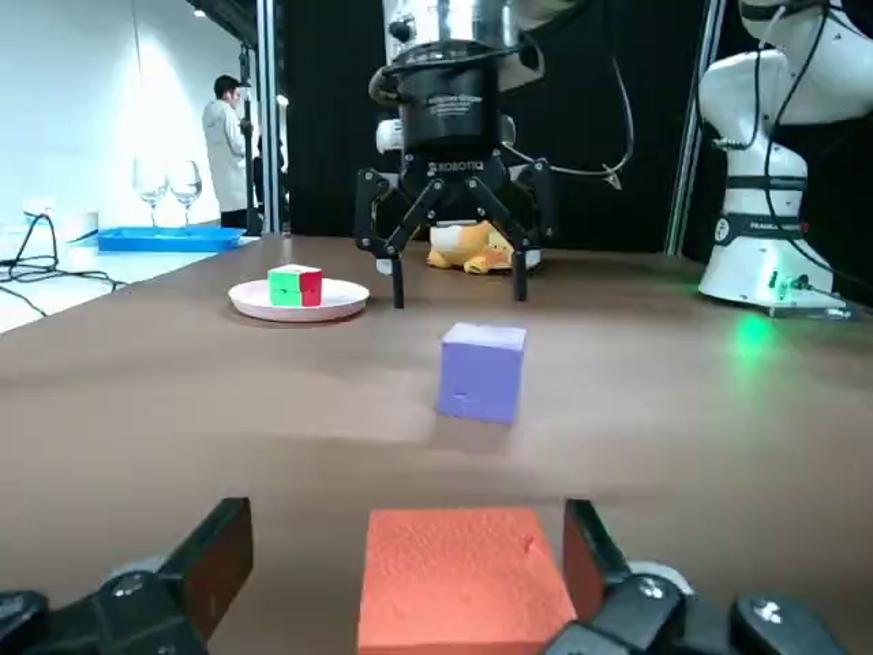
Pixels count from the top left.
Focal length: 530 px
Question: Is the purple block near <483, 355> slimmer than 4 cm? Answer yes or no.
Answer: no

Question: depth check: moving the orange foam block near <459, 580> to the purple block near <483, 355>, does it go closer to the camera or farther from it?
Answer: farther

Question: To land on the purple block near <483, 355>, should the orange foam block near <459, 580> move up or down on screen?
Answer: up

